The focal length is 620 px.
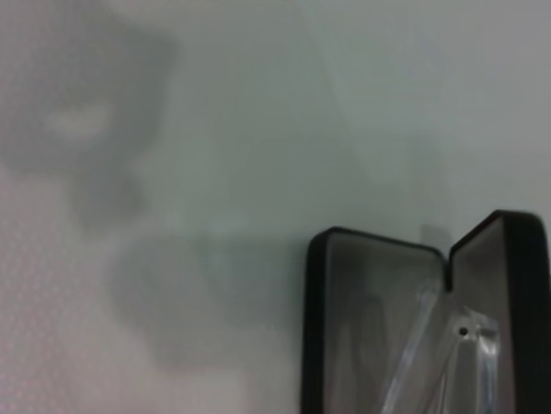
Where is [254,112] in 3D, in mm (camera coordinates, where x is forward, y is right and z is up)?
(264, -9, 40)

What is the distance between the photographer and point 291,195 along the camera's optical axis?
260 mm

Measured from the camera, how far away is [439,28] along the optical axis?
12.65 inches

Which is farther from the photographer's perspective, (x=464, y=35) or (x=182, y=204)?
(x=464, y=35)

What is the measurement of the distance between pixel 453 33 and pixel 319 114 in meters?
0.101

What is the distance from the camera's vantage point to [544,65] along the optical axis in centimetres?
34.9

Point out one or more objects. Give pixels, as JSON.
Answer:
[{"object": "clear glasses", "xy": [452, 367]}]

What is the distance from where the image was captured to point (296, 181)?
0.864ft

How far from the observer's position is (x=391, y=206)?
274 mm

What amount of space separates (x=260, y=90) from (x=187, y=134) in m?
0.041

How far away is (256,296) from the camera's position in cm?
23.8

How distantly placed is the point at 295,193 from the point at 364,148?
0.043 m

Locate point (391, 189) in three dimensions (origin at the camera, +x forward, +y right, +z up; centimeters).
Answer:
(27.8, 5.3, 0.8)

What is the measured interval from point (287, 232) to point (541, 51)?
0.667 feet

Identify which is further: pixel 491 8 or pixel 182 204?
pixel 491 8

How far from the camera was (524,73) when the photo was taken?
13.36 inches

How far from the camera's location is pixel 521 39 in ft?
1.140
